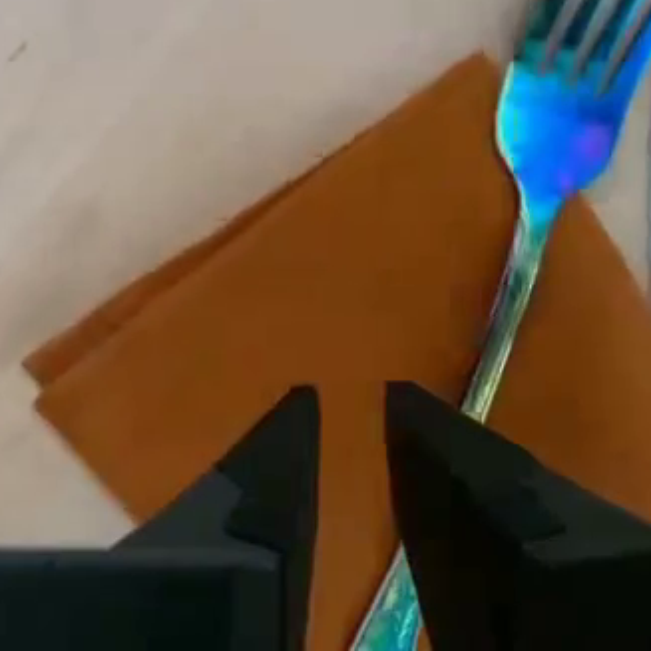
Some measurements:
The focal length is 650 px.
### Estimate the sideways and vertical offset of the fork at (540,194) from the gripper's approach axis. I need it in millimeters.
The gripper should go 38 mm to the right and 32 mm up.

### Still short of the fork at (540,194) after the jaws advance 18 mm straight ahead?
yes

